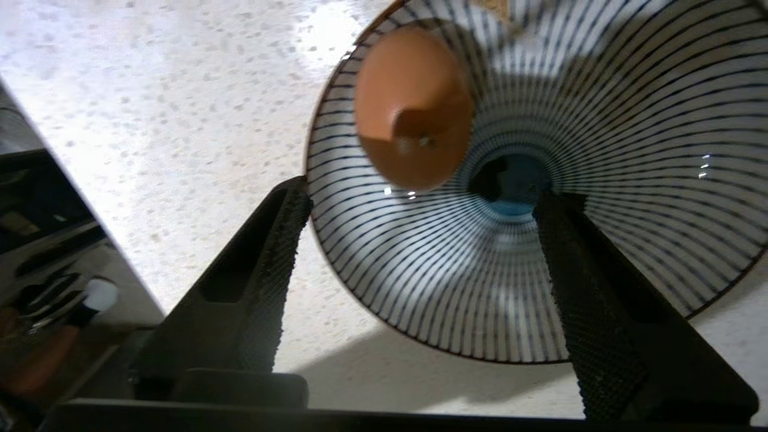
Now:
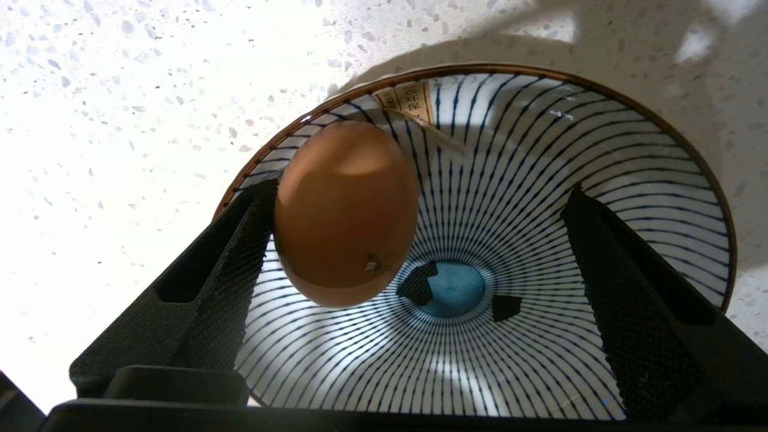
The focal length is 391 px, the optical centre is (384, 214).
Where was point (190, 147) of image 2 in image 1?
[286, 49]
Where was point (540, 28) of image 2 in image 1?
out of view
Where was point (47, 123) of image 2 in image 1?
[177, 34]
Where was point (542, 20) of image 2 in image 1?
out of view
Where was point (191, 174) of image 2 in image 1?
[286, 75]
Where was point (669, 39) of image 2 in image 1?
out of view
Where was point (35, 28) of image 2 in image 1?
out of view
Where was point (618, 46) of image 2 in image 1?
out of view
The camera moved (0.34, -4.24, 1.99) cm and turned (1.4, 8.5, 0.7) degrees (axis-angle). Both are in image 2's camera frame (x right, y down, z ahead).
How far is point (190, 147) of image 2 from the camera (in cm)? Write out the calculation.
Match in image 1: (286, 49)
Lens distortion: small
Corrected for the turn = (286, 49) rotated by (-1.4, -8.5, -0.7) degrees = (221, 54)
Shift in y = 54 - 147 = -93 px
Pixels from centre = 54 - 214 = -160 px
Depth = (focal length * move down - pixels from centre * move ahead) / shift = (391 * (-4.24) - (-160) * 1.99) / (-93) = (-1657.84 - (-318.4)) / (-93) = -1339.44 / (-93) = 14.4 cm
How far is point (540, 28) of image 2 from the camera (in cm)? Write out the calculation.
Match in image 1: out of view, so can't triangulate
Depth ~ 12.0 cm
